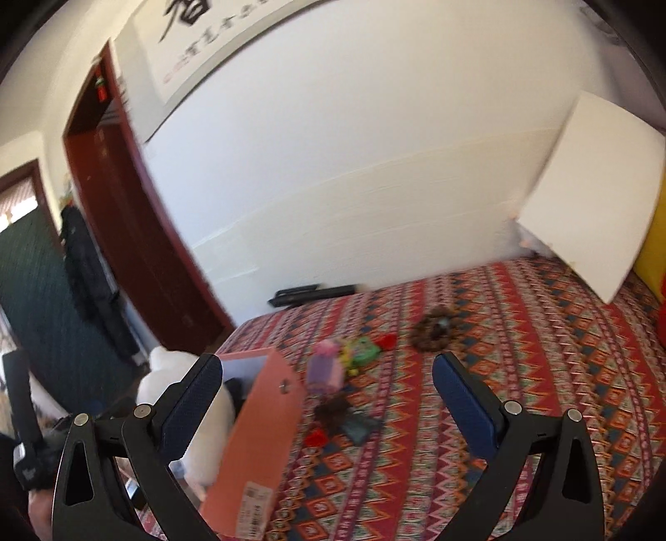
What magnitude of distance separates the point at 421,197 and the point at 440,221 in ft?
0.27

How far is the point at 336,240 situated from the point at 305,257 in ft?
0.39

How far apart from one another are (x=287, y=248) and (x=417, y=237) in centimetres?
39.1

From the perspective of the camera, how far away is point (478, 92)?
1.301 ft

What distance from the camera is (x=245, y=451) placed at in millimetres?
270

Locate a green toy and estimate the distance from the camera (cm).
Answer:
[362,350], 47.5 cm

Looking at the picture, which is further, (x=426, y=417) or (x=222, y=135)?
(x=222, y=135)

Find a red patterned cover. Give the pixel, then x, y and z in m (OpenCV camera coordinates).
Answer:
[541,368], at (0.313, 0.126, 0.264)

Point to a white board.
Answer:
(591, 221)

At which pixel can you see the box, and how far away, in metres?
[258, 429], 0.308 metres

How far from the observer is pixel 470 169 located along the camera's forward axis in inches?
20.06

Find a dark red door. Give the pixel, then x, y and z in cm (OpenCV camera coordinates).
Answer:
(125,217), at (-140.7, -45.3, 133.2)

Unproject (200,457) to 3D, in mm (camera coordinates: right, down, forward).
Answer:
(-146, 200, 215)

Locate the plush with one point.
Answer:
(158, 385)

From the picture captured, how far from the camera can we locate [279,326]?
2.365ft

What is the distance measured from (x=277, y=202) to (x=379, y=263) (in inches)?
13.61

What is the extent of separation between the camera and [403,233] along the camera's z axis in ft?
2.15

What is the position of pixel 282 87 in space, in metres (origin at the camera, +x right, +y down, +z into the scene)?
(-0.120, -0.515, 0.529)

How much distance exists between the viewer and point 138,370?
68.80 inches

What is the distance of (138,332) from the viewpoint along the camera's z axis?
4.932ft

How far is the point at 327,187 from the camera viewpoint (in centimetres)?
65.4

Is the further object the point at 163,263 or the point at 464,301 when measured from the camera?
the point at 163,263

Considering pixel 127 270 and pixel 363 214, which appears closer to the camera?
pixel 363 214
